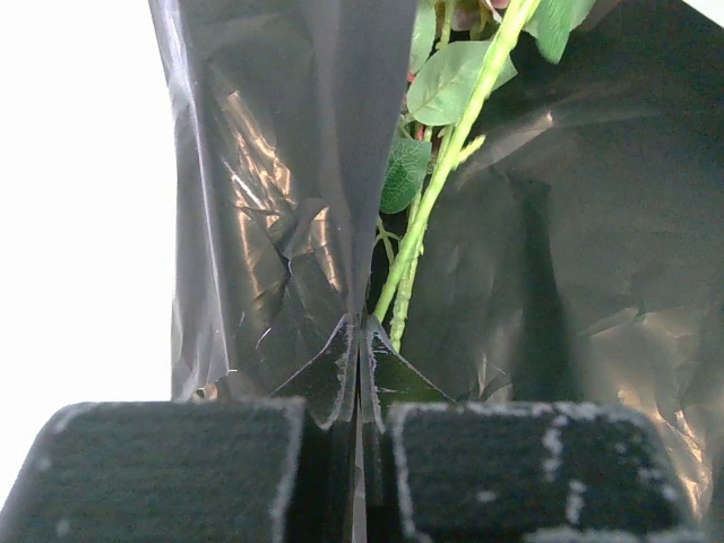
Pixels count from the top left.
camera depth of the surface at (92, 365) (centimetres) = 29.7
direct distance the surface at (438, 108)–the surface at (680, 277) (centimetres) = 12.1
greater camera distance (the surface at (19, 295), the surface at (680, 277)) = surface at (19, 295)
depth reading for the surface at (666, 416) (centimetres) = 16.3
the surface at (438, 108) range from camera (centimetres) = 19.8
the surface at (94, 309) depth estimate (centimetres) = 30.7
